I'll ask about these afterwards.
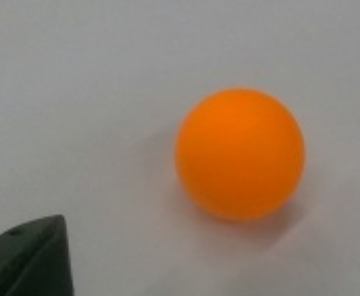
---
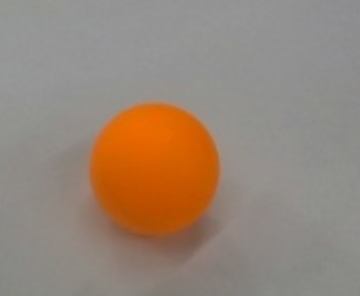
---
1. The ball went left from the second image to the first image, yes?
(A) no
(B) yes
A
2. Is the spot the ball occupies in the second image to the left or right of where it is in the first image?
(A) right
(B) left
B
